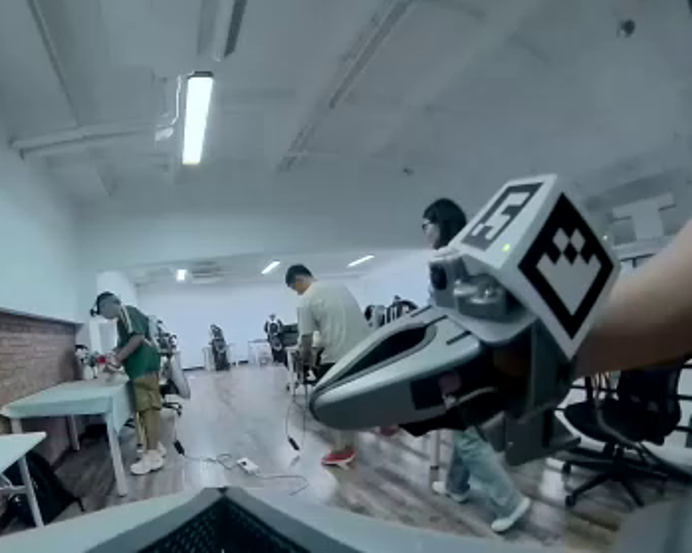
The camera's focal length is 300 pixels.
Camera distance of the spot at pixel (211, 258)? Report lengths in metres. 3.673 metres
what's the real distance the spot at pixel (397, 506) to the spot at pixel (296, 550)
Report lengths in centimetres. 188.2 centimetres
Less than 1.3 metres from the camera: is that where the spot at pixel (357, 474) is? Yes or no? No
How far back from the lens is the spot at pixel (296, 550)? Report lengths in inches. 2.3 inches
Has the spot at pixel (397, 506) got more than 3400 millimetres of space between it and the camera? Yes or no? No
